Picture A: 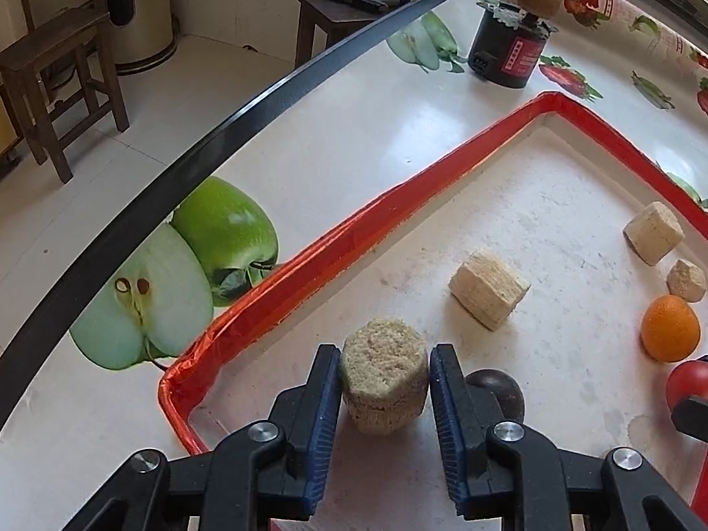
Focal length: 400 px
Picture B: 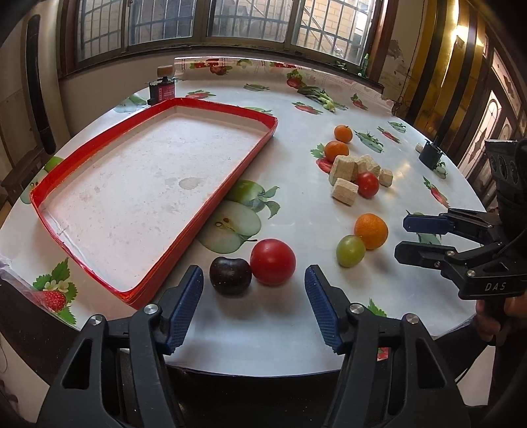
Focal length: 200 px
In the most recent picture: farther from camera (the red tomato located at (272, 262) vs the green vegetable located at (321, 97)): green vegetable
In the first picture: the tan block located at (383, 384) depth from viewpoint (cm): 10.4
